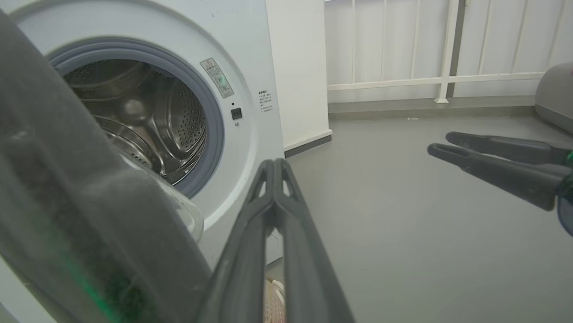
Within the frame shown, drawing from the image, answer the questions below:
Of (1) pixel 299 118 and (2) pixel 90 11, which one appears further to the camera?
(1) pixel 299 118

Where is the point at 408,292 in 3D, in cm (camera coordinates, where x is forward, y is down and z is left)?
(61.6, 33.5, -31.2)

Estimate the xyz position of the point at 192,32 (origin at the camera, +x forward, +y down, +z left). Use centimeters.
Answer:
(40.2, -23.0, 16.9)

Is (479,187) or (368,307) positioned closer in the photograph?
(368,307)

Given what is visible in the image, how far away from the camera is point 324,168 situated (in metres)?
1.198

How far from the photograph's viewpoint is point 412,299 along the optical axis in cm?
59.8

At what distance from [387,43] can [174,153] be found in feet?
5.262

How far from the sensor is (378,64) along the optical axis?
1.747 m

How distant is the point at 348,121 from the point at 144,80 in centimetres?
137.1

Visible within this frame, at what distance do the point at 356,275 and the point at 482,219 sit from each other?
0.495 m

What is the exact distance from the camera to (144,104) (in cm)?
72.4

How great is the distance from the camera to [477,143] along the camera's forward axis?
0.739 ft

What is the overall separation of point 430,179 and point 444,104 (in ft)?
3.052

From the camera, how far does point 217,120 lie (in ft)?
1.589

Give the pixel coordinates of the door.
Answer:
[70, 202]

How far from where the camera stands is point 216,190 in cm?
54.0

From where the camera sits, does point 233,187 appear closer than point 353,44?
Yes

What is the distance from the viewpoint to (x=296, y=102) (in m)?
1.262
